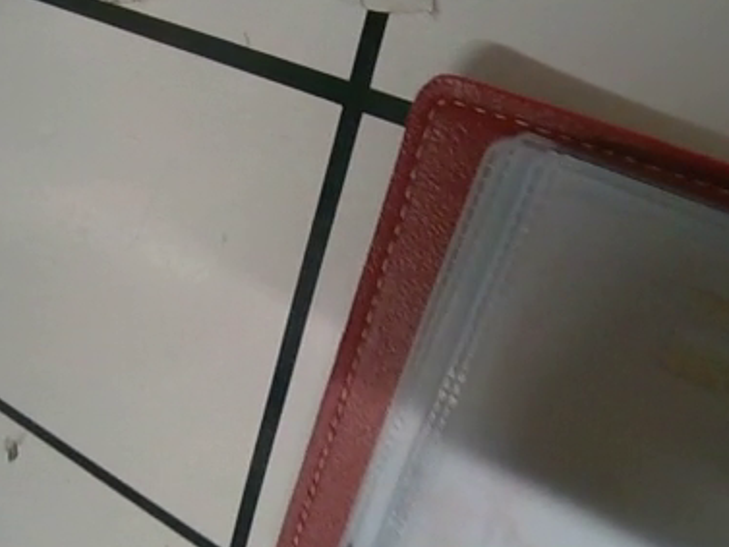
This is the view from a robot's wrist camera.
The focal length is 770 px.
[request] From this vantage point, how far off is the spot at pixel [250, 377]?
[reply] approximately 14.7 cm
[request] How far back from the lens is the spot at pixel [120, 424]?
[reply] approximately 16.6 cm
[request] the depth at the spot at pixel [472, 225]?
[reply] approximately 11.2 cm
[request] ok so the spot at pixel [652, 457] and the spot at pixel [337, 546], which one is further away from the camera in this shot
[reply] the spot at pixel [337, 546]
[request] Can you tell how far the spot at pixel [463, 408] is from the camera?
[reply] approximately 11.8 cm
